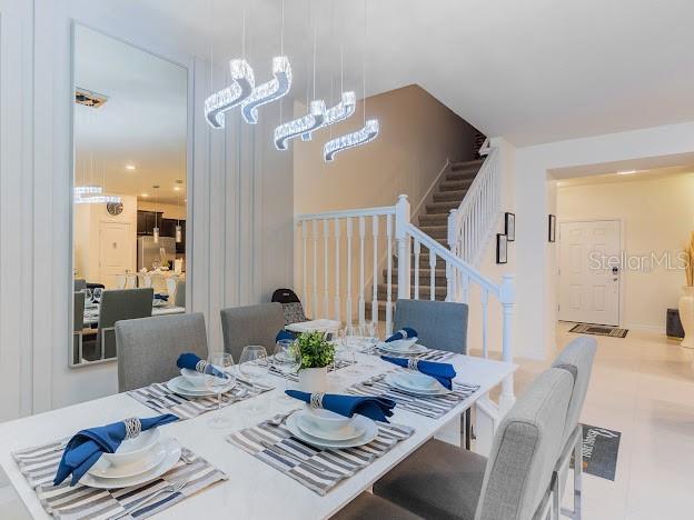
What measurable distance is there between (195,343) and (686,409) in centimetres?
392

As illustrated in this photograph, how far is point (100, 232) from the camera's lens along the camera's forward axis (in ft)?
7.77

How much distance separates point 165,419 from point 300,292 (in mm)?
2702

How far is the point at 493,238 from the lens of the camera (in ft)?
15.5

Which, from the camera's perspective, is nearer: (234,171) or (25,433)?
(25,433)

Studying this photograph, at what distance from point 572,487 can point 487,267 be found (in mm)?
2683

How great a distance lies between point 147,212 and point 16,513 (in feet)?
5.61

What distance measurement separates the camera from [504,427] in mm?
708

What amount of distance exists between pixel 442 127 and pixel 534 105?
324 cm

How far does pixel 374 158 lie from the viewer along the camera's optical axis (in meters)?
5.12

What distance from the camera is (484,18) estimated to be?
2428mm

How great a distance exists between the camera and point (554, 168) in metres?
4.97

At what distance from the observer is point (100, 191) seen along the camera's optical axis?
2361mm

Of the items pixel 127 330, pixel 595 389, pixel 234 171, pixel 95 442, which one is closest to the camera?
pixel 95 442

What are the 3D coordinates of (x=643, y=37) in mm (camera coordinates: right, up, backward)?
(1912, 1439, -2613)

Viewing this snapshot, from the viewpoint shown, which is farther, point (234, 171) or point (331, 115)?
point (234, 171)

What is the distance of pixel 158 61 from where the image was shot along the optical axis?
2.64 metres

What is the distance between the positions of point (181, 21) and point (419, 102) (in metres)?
4.31

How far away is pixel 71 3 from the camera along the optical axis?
7.27ft

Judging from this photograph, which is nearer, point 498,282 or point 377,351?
point 377,351

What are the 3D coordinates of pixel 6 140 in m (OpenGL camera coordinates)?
(-1.67, 0.58, -1.98)

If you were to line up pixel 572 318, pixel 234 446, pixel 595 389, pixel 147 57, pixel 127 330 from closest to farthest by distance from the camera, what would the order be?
1. pixel 234 446
2. pixel 127 330
3. pixel 147 57
4. pixel 595 389
5. pixel 572 318

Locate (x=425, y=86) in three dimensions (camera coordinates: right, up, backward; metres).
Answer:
(0.66, 1.46, -3.40)
